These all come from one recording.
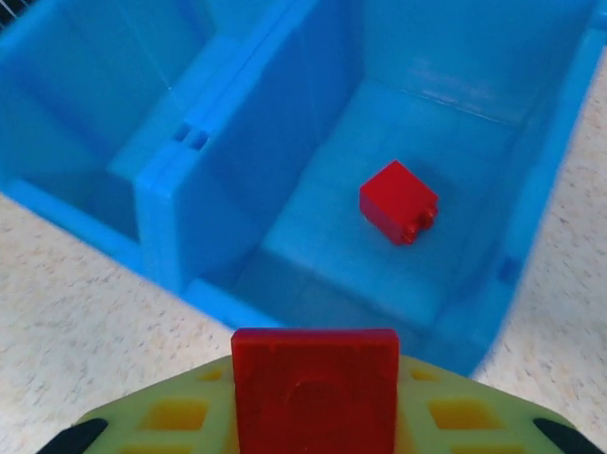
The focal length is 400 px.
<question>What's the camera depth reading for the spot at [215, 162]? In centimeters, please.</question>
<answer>19.1 centimeters</answer>
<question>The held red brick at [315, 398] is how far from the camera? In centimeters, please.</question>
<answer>7.2 centimeters</answer>
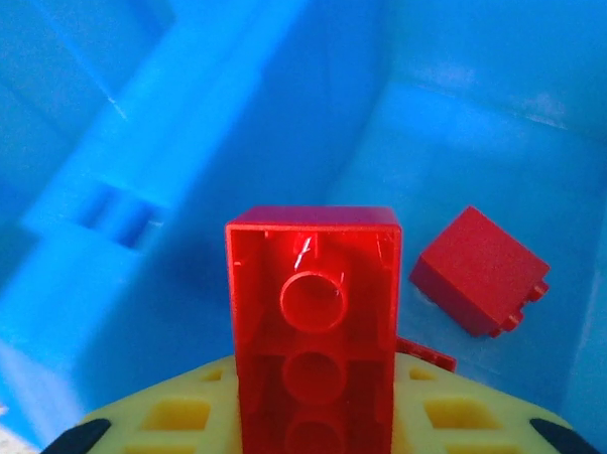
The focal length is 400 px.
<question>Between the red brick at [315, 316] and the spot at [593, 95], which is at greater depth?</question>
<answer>the spot at [593, 95]</answer>
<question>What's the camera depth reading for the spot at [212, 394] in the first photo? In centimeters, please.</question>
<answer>7.2 centimeters</answer>
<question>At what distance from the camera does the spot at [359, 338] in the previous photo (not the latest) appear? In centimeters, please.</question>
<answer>7.1 centimeters</answer>
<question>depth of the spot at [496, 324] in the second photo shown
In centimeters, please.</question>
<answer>14.3 centimeters</answer>
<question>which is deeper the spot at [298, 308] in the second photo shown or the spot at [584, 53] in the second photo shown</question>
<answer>the spot at [584, 53] in the second photo shown</answer>
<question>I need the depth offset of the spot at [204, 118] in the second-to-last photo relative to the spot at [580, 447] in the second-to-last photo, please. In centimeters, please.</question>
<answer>13.4 centimeters</answer>
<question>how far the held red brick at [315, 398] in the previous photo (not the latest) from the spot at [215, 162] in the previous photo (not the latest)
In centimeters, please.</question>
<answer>14.2 centimeters</answer>
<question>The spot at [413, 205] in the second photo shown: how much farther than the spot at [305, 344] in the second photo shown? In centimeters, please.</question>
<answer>11.9 centimeters</answer>
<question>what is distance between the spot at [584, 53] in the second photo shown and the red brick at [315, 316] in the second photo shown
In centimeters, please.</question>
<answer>17.7 centimeters</answer>
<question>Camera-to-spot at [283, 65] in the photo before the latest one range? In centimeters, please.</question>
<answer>21.1 centimeters</answer>
